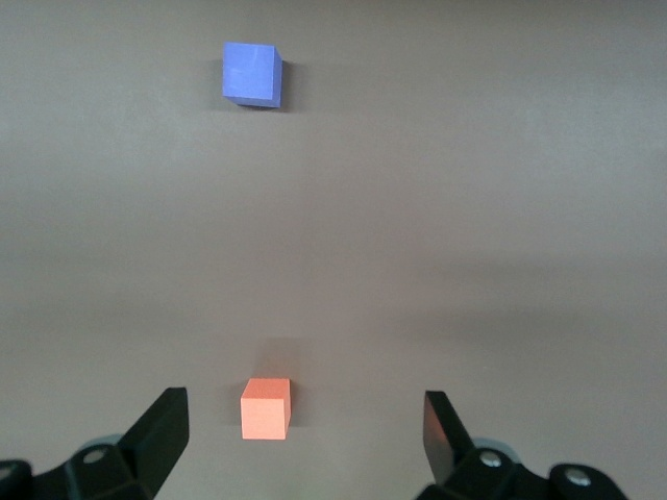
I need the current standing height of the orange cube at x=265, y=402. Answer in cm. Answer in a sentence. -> The orange cube at x=265, y=402 rises 5.9cm from the work surface.
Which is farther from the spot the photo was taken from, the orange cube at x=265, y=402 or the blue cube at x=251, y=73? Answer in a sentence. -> Of the orange cube at x=265, y=402 and the blue cube at x=251, y=73, the camera is farther from the orange cube.
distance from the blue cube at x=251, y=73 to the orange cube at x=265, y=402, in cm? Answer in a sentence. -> As the crow flies, the blue cube at x=251, y=73 to the orange cube at x=265, y=402 is 42.5cm.
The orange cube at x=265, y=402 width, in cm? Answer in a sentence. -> For the orange cube at x=265, y=402, the width is 6.8cm.
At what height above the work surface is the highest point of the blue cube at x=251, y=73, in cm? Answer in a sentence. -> Measured up from the work surface, the highest point of the blue cube at x=251, y=73 is at 5.9cm.
